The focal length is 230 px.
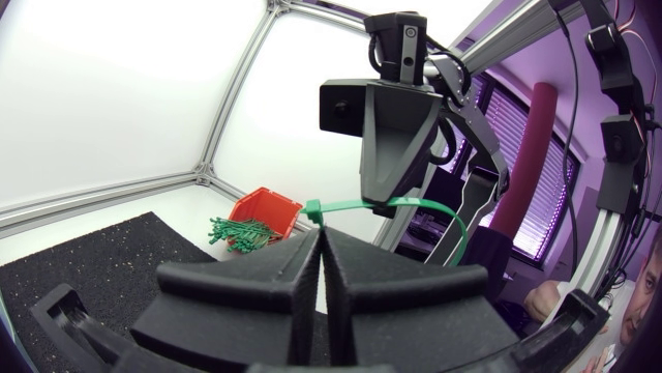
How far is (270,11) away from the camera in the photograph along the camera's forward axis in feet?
2.427

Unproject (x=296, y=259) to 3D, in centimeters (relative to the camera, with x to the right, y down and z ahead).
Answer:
(-0.7, 2.5, 6.1)

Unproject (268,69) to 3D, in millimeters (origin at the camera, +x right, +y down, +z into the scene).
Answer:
(-195, -364, 794)

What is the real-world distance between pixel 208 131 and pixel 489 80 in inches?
109.05

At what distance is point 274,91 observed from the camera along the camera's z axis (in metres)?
0.800

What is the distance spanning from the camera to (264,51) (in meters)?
0.789

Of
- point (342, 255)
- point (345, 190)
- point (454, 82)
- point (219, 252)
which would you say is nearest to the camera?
point (342, 255)

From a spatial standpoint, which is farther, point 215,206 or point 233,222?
point 215,206

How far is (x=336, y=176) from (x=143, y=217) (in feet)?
1.999

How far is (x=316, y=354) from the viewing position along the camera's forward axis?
30.8 centimetres

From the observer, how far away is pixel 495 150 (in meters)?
0.328

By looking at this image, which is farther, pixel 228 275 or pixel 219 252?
pixel 219 252

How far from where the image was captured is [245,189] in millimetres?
850

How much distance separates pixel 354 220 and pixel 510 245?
880mm

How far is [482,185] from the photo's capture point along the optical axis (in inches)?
14.19

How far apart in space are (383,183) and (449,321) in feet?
0.238

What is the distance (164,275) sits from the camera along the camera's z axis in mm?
37

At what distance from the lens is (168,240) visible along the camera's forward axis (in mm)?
414

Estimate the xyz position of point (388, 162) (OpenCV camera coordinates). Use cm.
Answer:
(3.3, -0.3, 11.2)

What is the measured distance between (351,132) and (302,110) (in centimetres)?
62.4

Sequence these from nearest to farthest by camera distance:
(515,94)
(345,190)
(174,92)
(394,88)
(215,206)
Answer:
(394,88), (174,92), (215,206), (345,190), (515,94)

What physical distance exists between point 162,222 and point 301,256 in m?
0.554

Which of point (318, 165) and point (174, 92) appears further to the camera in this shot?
point (318, 165)
